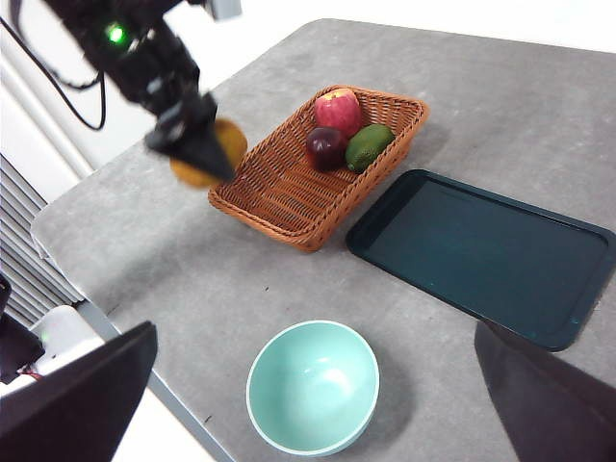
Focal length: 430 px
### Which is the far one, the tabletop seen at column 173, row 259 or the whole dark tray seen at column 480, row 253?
the tabletop

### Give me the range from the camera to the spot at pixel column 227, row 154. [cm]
42.9 cm

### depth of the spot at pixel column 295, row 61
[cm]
91.7 cm

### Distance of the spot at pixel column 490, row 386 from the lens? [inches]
4.4 in

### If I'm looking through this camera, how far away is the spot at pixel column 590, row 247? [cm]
46.0 cm

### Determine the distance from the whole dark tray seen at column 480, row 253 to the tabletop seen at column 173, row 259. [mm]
401 mm

